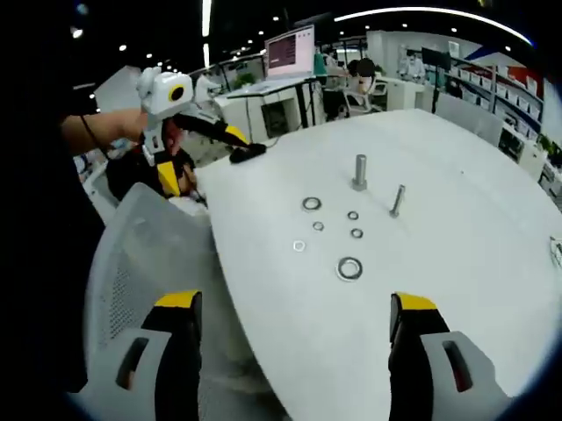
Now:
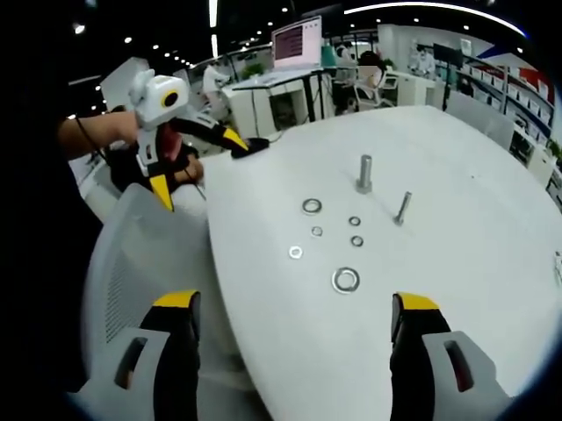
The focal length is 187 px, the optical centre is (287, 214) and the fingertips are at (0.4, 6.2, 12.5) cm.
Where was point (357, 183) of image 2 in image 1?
[353, 181]
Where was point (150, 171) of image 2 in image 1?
[156, 160]
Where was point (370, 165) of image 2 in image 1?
[364, 164]
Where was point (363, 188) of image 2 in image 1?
[359, 185]
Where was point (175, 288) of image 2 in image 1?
[177, 289]
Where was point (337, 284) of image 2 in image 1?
[341, 273]
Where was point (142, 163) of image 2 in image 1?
[149, 152]
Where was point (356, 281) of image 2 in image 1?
[359, 269]
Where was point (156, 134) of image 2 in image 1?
[162, 127]
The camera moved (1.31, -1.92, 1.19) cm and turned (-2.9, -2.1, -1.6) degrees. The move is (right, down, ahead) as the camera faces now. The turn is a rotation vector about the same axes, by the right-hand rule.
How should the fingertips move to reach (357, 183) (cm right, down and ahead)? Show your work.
In image 1: (353, 181)
Lens distortion: small
With the camera's turn undone = (353, 181) rotated by (2.9, 2.1, 1.6) degrees = (363, 173)
Parallax in y = 173 - 183 = -10 px
Pixels from centre = 173 - 214 = -41 px
Depth = (focal length · move down - pixels from centre · move ahead) / parallax = (187 · (-1.92) - (-41) · 1.19) / (-10) = (-359.04 - (-48.79)) / (-10) = -310.25 / (-10) = 31.0 cm
Right of the camera ≈ 12.3 cm
Down from the camera ≈ -5.4 cm
Offset = (right, down, depth) - fingertips = (12.3, -5.4, 31.0) - (0.4, 6.2, 12.5) = (11.9, -11.6, 18.5) cm
Is that point where the fingertips would close? no
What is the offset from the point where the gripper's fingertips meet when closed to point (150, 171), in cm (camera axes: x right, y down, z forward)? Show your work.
In image 1: (156, 160)
Lens distortion: too large to triangulate
Depth by eye ≈ 18.5 cm
Right of the camera ≈ -17.4 cm
Down from the camera ≈ -5.5 cm
Offset = (right, down, depth) - fingertips = (-17.4, -5.5, 18.5) - (0.4, 6.2, 12.5) = (-17.8, -11.7, 6.0) cm
Is that point where the fingertips would close? no
